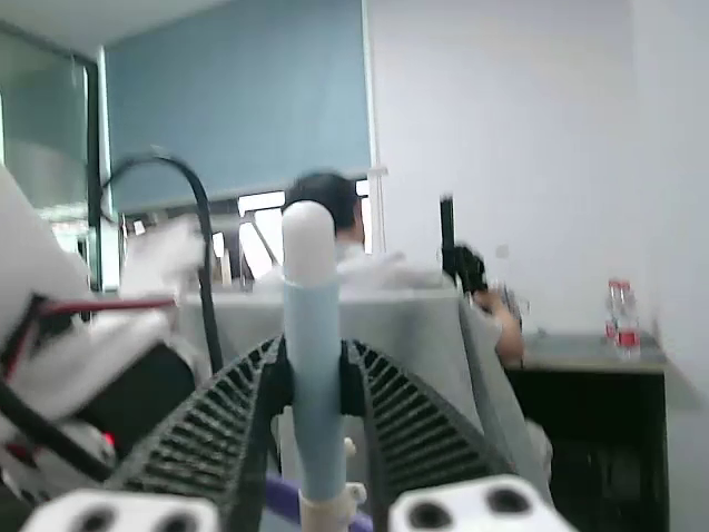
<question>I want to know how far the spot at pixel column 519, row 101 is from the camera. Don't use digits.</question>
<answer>One hundred seventy-seven centimetres.</answer>
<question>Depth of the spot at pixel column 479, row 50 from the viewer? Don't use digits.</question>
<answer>One hundred eighty-four centimetres.</answer>
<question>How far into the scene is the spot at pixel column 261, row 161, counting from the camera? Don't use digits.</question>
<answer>Two hundred twenty-seven centimetres.</answer>
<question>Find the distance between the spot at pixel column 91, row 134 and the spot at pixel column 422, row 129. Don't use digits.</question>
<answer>One hundred eighty-seven centimetres.</answer>
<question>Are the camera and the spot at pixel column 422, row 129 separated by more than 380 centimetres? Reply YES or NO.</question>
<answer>NO.</answer>
